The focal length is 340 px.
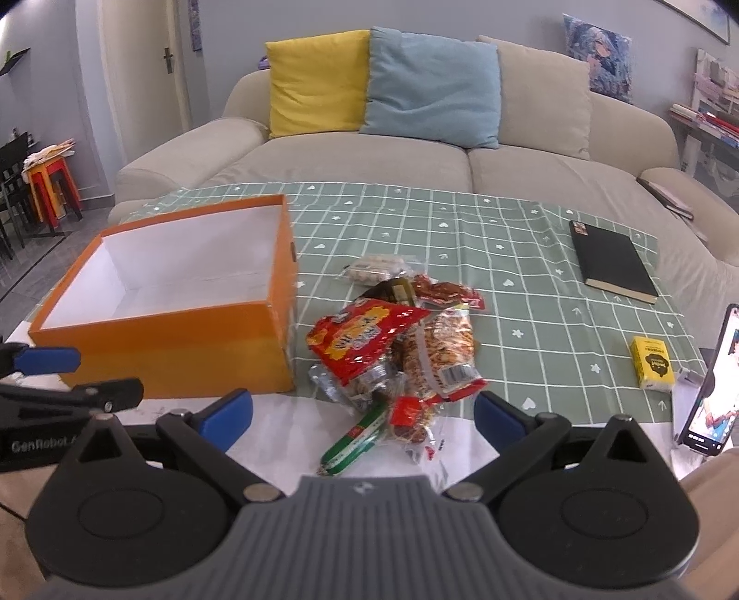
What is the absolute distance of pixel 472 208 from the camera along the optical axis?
0.634m

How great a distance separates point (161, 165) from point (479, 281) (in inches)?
35.93

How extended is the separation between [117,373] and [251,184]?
0.599 m

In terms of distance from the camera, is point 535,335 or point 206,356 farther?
point 535,335

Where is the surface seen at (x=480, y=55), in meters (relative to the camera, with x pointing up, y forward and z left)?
(0.818, 0.841, -0.366)

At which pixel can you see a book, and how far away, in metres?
[612,261], 0.472 metres

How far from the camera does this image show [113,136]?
66.48 inches

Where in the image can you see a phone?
(711, 383)

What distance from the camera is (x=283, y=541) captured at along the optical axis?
4.2 centimetres

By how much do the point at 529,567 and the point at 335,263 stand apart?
477 mm

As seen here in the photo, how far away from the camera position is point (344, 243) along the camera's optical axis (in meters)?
0.537

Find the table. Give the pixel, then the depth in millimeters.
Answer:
(531, 259), 493 millimeters

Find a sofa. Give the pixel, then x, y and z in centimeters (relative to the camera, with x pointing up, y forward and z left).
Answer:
(416, 171), at (33.0, 76.7, -12.0)

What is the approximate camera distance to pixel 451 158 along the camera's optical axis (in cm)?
84.5

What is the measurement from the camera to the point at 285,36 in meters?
1.126

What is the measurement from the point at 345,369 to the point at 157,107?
2.939 metres

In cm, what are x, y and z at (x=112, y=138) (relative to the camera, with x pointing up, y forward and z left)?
(118.5, 167.9, 174.3)

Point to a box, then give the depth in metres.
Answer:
(176, 323), 0.253 metres

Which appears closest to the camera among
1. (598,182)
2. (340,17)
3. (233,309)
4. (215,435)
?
(215,435)

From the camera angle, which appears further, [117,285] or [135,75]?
[135,75]

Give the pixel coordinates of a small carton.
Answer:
(652, 363)

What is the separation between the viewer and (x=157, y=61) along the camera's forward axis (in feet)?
5.988

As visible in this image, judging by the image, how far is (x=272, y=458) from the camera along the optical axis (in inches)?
10.94
